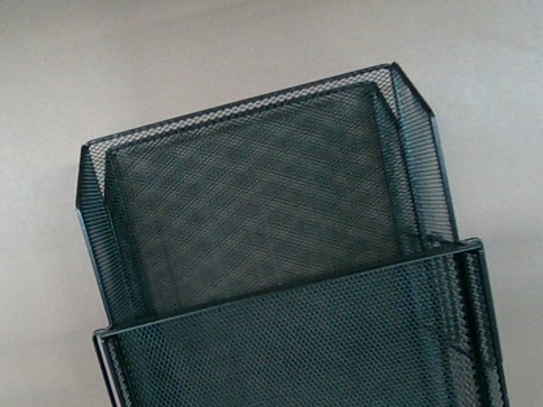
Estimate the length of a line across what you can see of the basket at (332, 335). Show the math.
True size: about 25.6 cm
Edges: (103, 367), (488, 290)
Size in pixels = sqrt((488 - 103)^2 + (367 - 290)^2) = 393 px
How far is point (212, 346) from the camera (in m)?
0.478
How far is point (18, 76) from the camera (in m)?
0.456
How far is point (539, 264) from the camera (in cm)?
45.3
